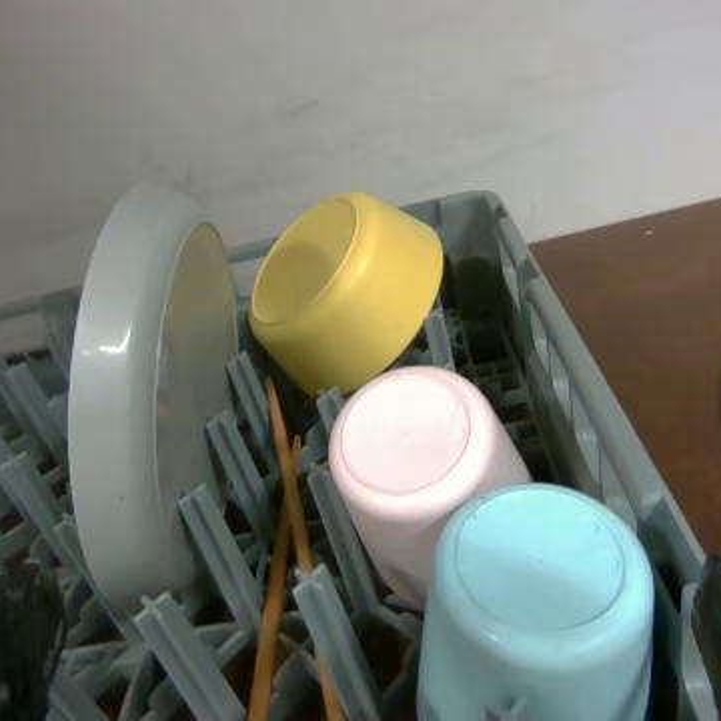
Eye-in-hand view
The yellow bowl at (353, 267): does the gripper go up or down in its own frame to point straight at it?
down
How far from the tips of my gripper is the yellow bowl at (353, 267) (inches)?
about 9.3 inches
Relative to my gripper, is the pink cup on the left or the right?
right
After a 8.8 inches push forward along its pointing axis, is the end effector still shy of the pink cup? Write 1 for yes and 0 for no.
0
